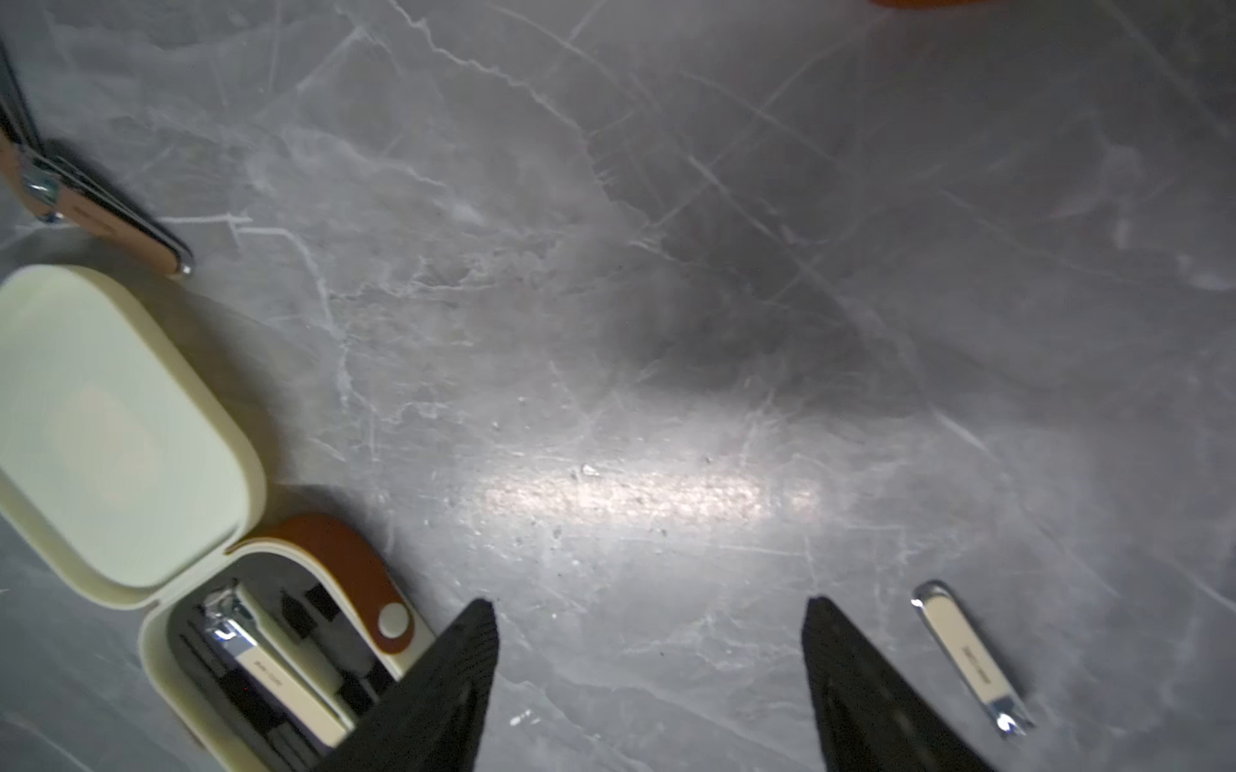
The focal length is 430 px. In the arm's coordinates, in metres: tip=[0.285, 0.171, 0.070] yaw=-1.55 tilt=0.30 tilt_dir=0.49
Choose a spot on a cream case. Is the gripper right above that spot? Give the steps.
Cream case: pixel (131, 468)
Going straight down, the gripper lands at: (654, 493)
Offset right in the picture ≈ -0.221 m
Offset up in the picture ≈ -0.003 m
Picture right, in the arm's axes = (cos(yaw), sin(yaw)) = (cos(-1.55), sin(-1.55)) = (0.021, -1.000)
Picture up, in the arm's axes = (-sin(yaw), cos(yaw)) = (1.000, 0.021)
Move = offset right × picture right + offset up × picture up = -0.221 × (0.021, -1.000) + (-0.003) × (1.000, 0.021) = (-0.008, 0.221) m
Goal = tip + move = (0.285, 0.171) + (-0.008, 0.221) = (0.277, 0.392) m
Distance to move = √((-0.008)² + 0.221²) = 0.221 m
Lined up (within 0.02 m)? 0.221 ≥ 0.02, so no
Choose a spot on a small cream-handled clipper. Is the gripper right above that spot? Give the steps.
Small cream-handled clipper: pixel (937, 606)
Going straight down, the gripper lands at: (654, 493)
Offset right in the picture ≈ 0.101 m
Offset up in the picture ≈ -0.035 m
Picture right, in the arm's axes = (cos(yaw), sin(yaw)) = (cos(-1.55), sin(-1.55)) = (0.021, -1.000)
Picture up, in the arm's axes = (-sin(yaw), cos(yaw)) = (1.000, 0.021)
Move = offset right × picture right + offset up × picture up = 0.101 × (0.021, -1.000) + (-0.035) × (1.000, 0.021) = (-0.033, -0.102) m
Goal = tip + move = (0.285, 0.171) + (-0.033, -0.102) = (0.252, 0.069) m
Distance to move = √((-0.033)² + (-0.102)²) = 0.107 m
Lined up (within 0.02 m)? 0.107 ≥ 0.02, so no
